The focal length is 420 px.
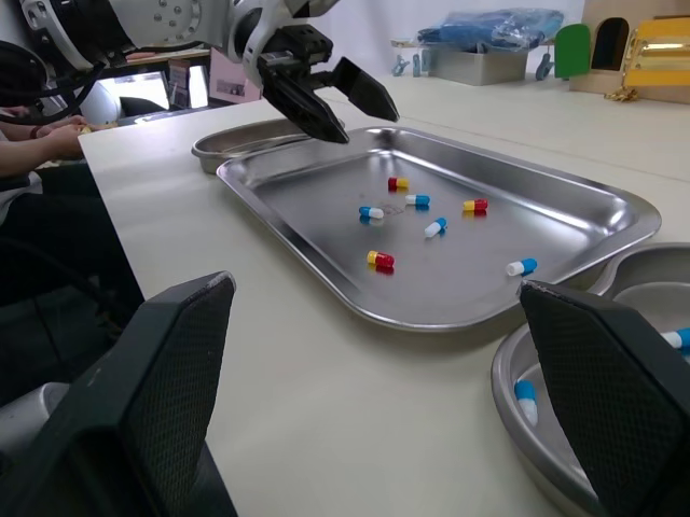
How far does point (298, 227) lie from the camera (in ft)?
1.052

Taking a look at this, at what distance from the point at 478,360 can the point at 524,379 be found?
25 mm

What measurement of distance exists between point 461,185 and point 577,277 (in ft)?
0.604

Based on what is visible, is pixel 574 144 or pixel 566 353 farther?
pixel 574 144

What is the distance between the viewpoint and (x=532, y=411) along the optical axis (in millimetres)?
156

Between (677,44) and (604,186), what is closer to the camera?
(604,186)

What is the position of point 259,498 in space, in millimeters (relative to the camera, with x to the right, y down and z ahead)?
(-29, 84, 148)

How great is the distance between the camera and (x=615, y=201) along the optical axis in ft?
0.917

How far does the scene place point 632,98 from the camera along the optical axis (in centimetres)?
57.3

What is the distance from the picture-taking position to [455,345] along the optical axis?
20.2 centimetres

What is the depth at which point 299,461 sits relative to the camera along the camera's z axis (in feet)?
0.522

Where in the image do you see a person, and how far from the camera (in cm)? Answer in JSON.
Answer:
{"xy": [44, 136], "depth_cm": 91.7}

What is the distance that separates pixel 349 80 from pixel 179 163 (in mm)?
247

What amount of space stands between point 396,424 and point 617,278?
13.3 cm

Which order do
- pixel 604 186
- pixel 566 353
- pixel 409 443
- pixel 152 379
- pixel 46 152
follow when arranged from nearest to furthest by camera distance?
pixel 152 379 → pixel 566 353 → pixel 409 443 → pixel 604 186 → pixel 46 152

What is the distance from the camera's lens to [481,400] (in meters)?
0.175

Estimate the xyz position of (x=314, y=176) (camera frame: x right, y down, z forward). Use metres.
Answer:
(-0.026, -0.086, 0.417)

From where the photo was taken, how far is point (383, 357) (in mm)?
200
